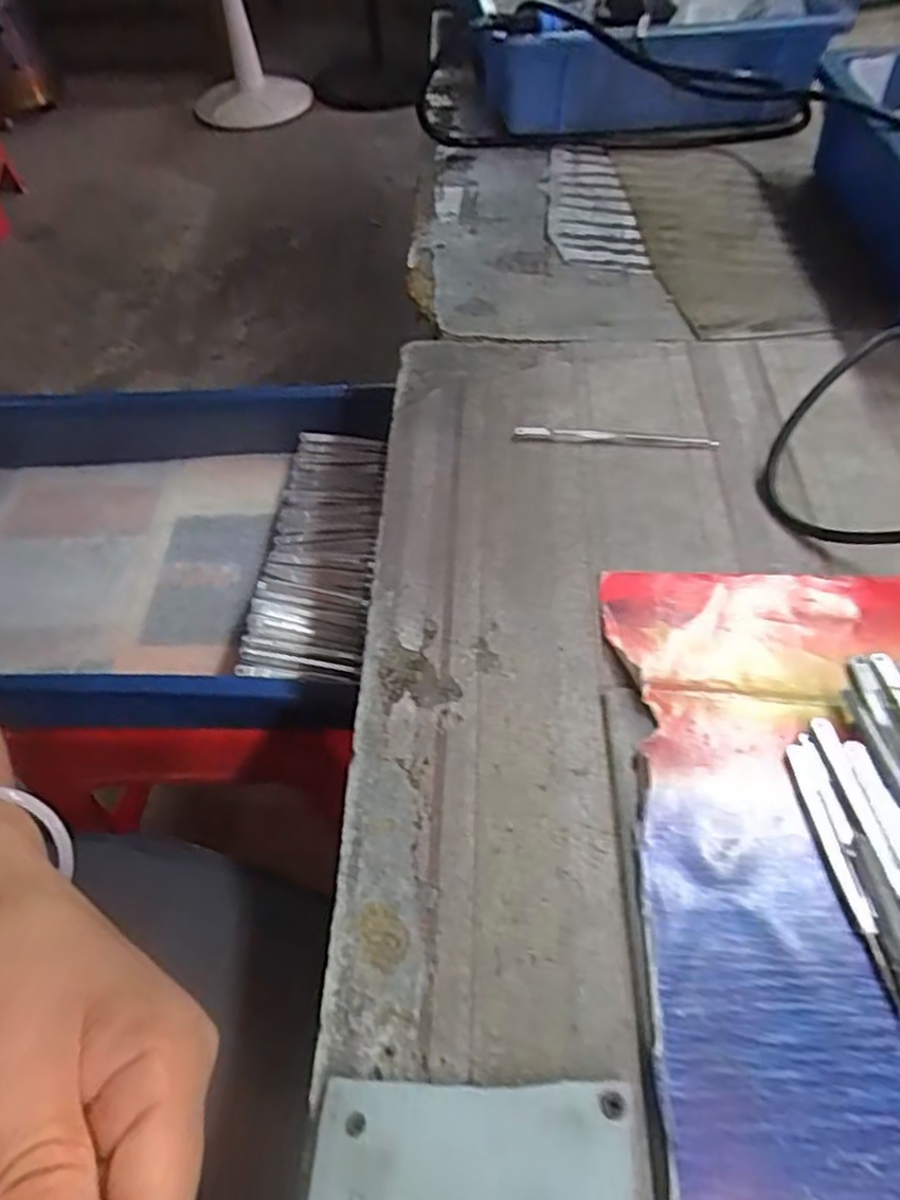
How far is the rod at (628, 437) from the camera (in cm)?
40.5
